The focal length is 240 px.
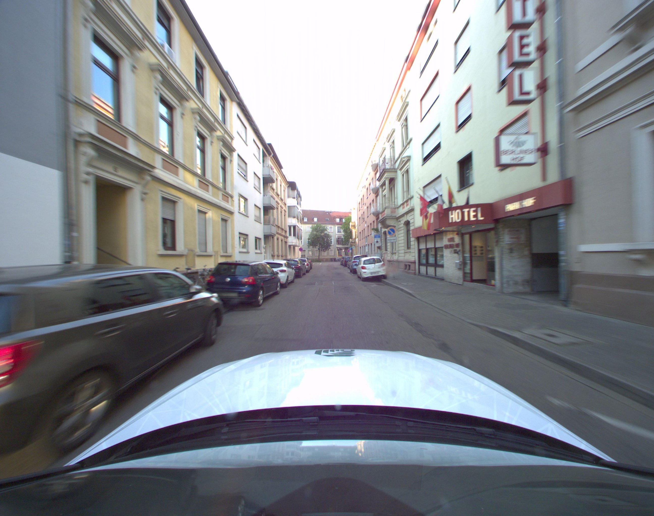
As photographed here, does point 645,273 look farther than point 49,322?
Yes

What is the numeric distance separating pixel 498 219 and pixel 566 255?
2570mm

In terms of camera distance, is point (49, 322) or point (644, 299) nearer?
point (49, 322)

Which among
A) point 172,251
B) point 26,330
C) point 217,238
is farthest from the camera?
point 217,238

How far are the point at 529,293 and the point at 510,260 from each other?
3.89 ft

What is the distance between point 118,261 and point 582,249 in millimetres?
12703

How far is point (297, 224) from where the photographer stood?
36570mm

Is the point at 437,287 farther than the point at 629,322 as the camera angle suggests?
Yes

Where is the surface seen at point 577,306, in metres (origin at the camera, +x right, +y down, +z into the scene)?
(5.66, 1.13, 5.62)

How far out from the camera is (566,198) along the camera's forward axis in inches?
233

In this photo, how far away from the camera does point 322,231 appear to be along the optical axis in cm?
7121

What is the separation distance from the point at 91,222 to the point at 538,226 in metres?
13.4

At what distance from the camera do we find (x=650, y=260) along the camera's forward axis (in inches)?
176

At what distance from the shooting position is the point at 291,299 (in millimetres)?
9128

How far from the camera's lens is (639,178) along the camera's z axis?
15.0ft

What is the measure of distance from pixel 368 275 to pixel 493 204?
810cm

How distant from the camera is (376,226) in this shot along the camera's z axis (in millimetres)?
29661

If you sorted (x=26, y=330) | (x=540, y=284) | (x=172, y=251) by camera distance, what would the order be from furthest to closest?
1. (x=172, y=251)
2. (x=540, y=284)
3. (x=26, y=330)

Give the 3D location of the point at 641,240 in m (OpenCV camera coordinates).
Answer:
(5.80, -0.29, 4.59)

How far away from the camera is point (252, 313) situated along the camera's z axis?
7125 millimetres

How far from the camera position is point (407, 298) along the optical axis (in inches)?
355

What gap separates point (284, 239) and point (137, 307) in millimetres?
30688

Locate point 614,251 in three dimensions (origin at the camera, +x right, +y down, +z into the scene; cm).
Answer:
(581, -11, 503)
